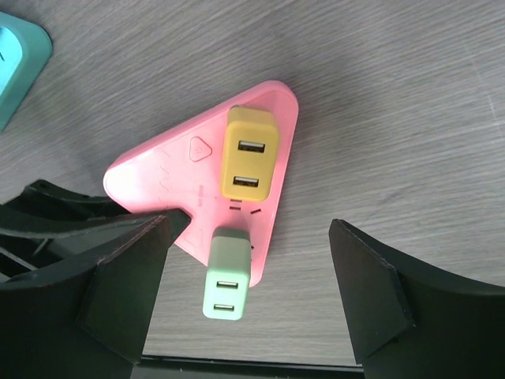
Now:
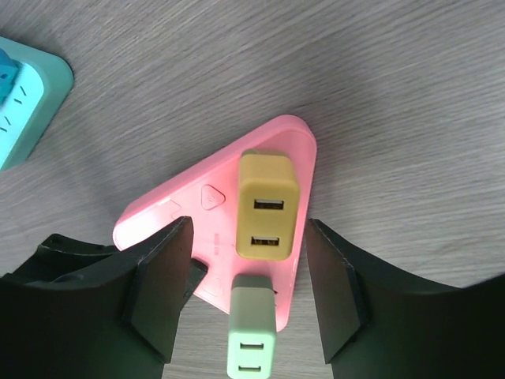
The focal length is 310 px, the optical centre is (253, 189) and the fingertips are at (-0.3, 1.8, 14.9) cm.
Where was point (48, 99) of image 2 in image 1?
[26, 64]
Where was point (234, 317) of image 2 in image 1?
[213, 260]
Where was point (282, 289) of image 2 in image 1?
[259, 244]
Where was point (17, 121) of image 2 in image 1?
out of view
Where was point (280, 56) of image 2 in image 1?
[248, 23]
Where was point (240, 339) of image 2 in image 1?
[217, 278]
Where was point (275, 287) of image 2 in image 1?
[252, 242]
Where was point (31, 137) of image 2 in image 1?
[8, 106]
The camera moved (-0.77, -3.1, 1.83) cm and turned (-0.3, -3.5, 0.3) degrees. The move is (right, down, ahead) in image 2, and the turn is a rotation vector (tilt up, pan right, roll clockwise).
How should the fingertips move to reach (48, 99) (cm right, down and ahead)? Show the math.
Same point in image 1: (26, 64)
Lens distortion: small
Corrected for the turn = (26, 64) rotated by (0.3, 3.5, -0.3) degrees = (53, 68)
Parallax in y = 68 - 99 = -31 px
Pixels from centre = 68 - 189 = -121 px
Depth = (focal length * move down - pixels from centre * move ahead) / parallax = (310 * (-3.1) - (-121) * 1.83) / (-31) = (-961 - (-221.43)) / (-31) = -739.57 / (-31) = 23.9 cm
Right of the camera: about -16.0 cm
Down from the camera: about -7.0 cm
Offset = (right, down, depth) - fingertips = (-16.0, -7.0, 23.9) - (-0.3, 1.8, 14.9) = (-15.7, -8.8, 9.0) cm
Is that point where the fingertips would close? no
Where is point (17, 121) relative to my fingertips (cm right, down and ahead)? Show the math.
Same point in image 1: out of view, so can't triangulate
Estimated depth: about 25.8 cm
Right of the camera: about -19.9 cm
Down from the camera: about -5.7 cm
Offset = (right, down, depth) - fingertips = (-19.9, -5.7, 25.8) - (-0.3, 1.8, 14.9) = (-19.6, -7.5, 10.9) cm
Is that point where the fingertips would close? no
